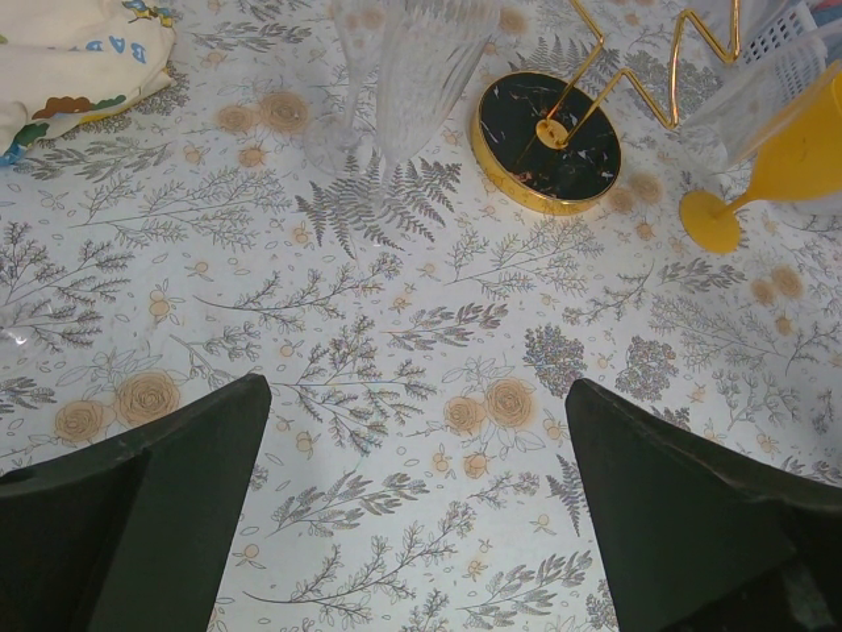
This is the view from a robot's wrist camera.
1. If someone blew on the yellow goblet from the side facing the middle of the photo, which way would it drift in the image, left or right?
right
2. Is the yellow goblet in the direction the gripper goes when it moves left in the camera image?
no
